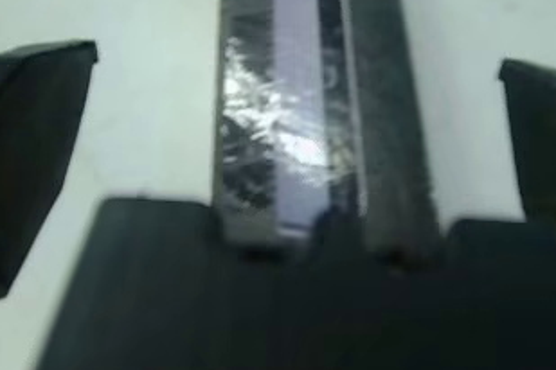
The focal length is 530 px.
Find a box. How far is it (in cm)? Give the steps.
Location: (317, 112)
Edge pixels: (219, 106), (414, 89)
Size in pixels = sqrt((414 - 219)^2 + (106 - 89)^2) = 196 px
Actual size: about 5.2 cm
Distance from the camera = focal length * actual size / size in pixels = 530 * 5.2 / 196 = 14.1 cm
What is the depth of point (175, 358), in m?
0.044
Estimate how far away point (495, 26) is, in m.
0.181
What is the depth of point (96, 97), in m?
0.184
